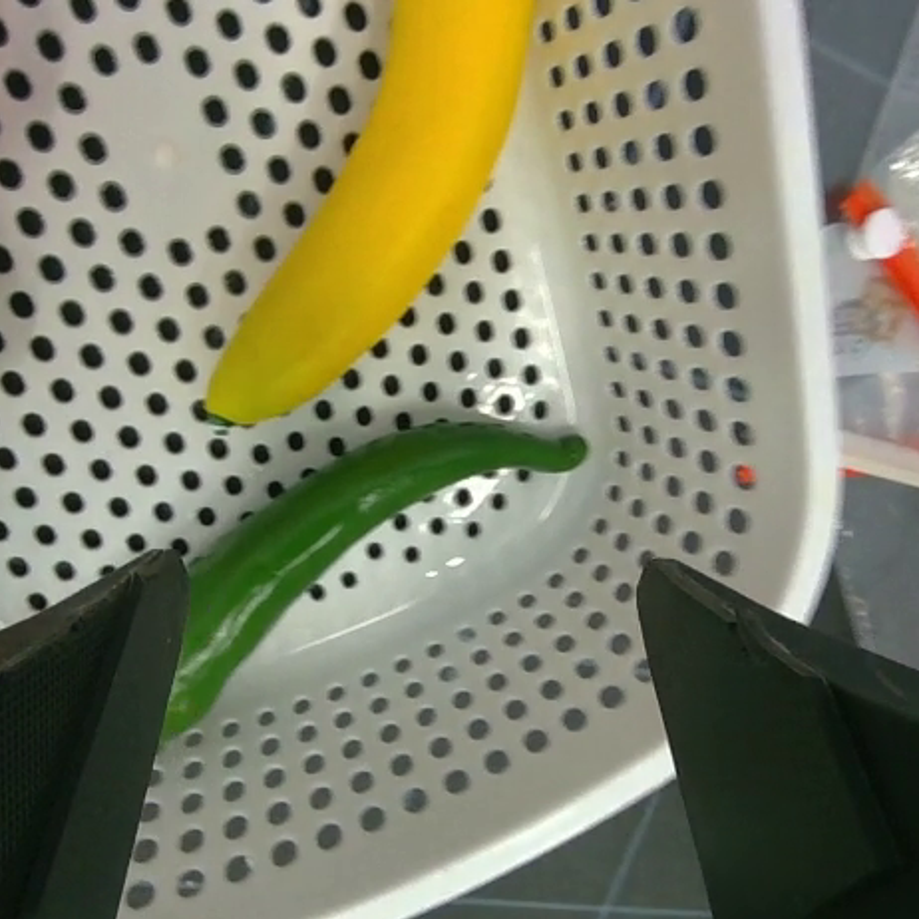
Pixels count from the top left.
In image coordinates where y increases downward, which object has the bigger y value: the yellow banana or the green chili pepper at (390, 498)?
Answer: The green chili pepper
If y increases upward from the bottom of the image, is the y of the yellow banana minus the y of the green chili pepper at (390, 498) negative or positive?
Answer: Positive
